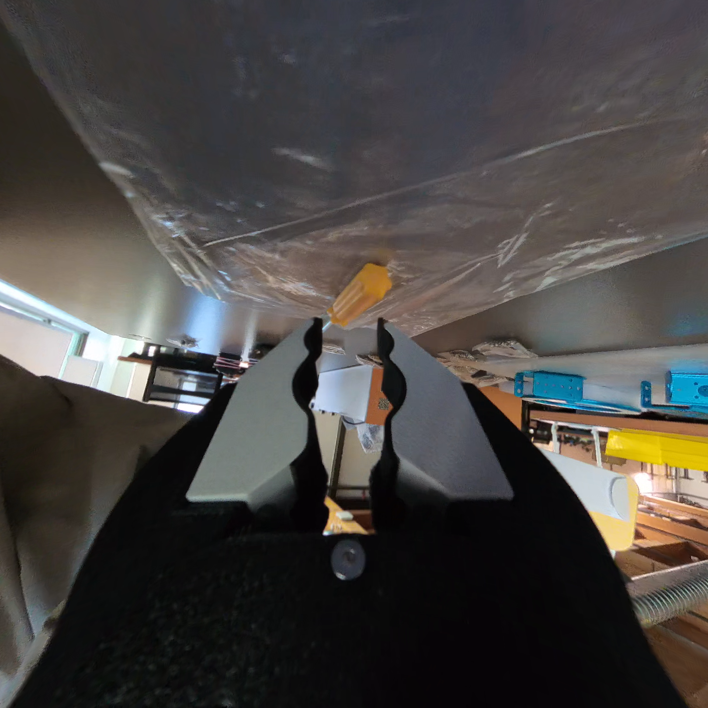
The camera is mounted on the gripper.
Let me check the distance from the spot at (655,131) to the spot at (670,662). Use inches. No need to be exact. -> Approximately 254 in.
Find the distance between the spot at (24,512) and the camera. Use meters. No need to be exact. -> Somewhere near 0.21 m.
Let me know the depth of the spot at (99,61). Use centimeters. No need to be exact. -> It's about 7 cm away.
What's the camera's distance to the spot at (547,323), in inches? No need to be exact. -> 7 in or so.
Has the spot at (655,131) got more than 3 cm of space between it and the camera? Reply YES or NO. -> YES
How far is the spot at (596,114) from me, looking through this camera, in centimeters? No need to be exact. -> Close to 6 cm.
